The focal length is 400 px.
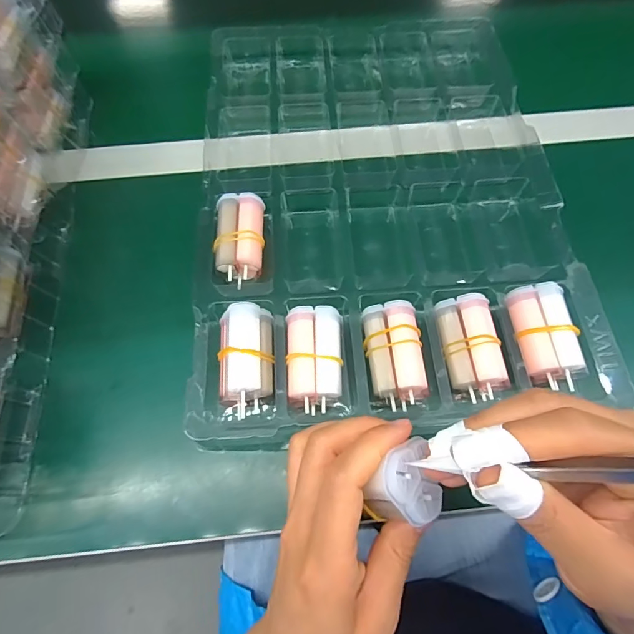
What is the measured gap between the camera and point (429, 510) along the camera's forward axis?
180 mm

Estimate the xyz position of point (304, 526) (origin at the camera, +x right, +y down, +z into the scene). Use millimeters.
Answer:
(-6, 95, 180)

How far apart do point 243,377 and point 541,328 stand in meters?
0.197

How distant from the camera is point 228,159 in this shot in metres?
0.366

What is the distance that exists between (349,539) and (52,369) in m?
0.240

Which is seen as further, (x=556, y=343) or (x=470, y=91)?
(x=470, y=91)

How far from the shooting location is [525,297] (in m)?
0.272

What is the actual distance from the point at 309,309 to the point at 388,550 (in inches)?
5.73

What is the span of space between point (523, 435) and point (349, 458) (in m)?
0.071

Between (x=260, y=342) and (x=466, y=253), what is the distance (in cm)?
18.1

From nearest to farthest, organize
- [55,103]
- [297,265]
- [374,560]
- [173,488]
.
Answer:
[374,560], [173,488], [297,265], [55,103]

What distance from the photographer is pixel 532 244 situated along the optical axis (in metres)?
0.322

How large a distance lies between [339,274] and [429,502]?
18.0 cm

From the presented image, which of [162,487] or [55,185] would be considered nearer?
[162,487]

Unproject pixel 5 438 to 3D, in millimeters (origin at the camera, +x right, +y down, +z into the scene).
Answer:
(-199, 78, 255)

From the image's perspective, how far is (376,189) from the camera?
0.347 m

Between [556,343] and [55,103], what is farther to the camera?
[55,103]

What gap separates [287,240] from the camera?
32.7 cm

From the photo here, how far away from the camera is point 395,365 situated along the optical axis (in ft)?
0.830

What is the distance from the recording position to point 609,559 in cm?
14.3

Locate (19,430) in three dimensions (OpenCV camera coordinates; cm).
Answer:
(-19.5, 7.4, 26.1)

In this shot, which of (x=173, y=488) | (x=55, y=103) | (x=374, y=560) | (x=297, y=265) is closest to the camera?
(x=374, y=560)

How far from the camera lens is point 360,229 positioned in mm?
331
